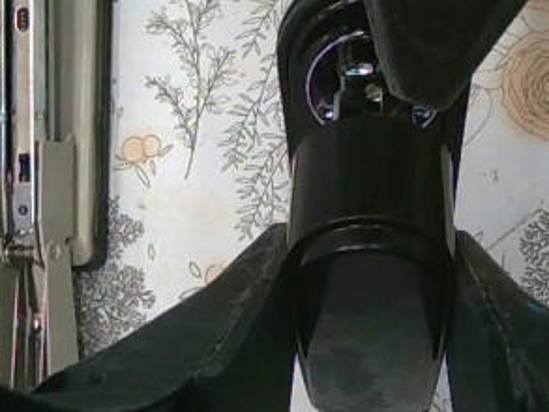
Query: Which one is deeper in the image, the point at (x=175, y=360) or the point at (x=270, y=324)? Answer in a sentence.
Result: Between the point at (x=270, y=324) and the point at (x=175, y=360), the object deeper in the scene is the point at (x=270, y=324).
Query: What's the camera depth reading for the point at (x=64, y=304)? Answer in a sentence.
Result: Seen from the camera, the point at (x=64, y=304) lies at a depth of 289 mm.
Query: Need depth of the point at (x=160, y=343) from the camera. Answer in a sentence.
Result: From the look of it, the point at (x=160, y=343) is 89 mm from the camera.
Query: How far is the point at (x=100, y=364) from me, looking through this camera? Answer in a sentence.
Result: The estimated depth of the point at (x=100, y=364) from the camera is 84 mm.
Query: Taking depth into account, what's the distance between the point at (x=100, y=364) and the point at (x=64, y=304)? Answer in a sentence.
Result: The real-world distance between the point at (x=100, y=364) and the point at (x=64, y=304) is approximately 215 mm.
Query: Is the point at (x=240, y=100) at less than 100 mm from the camera? Yes or no?
Result: No.
